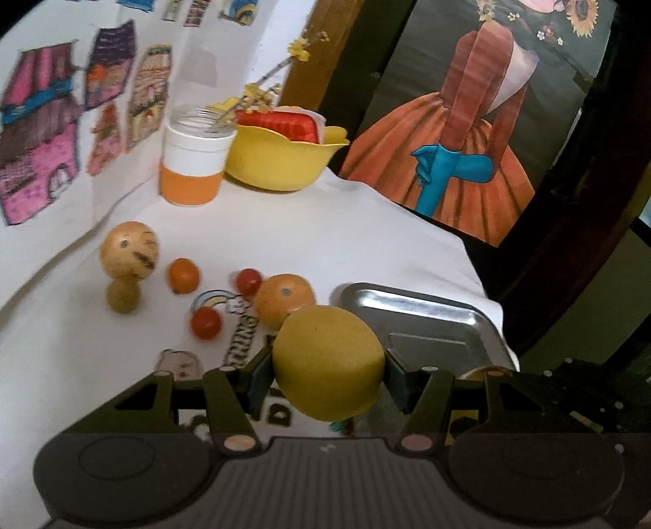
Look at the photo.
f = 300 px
Q: Distance of the steel tray at (431, 321) from the lens? Roughly is fine. Don't use digits.
A: Thirty-two centimetres.
Q: How far back from the lens is the small tangerine at (183, 276)? Roughly is fine. Don't use digits.
A: Twenty-two centimetres.
Q: Need to know the nearer one: the yellow bowl at (280, 167) or the kiwi at (123, 297).
A: The kiwi.
Q: What is the distance between the camera and the tan round fruit at (128, 252)? Roughly is fine. Don't use digits.
A: Nineteen centimetres.
Q: Between the orange-and-white jar at (195, 163) and the yellow lemon at (327, 362), which is further from where the shot was taken?
A: The orange-and-white jar.
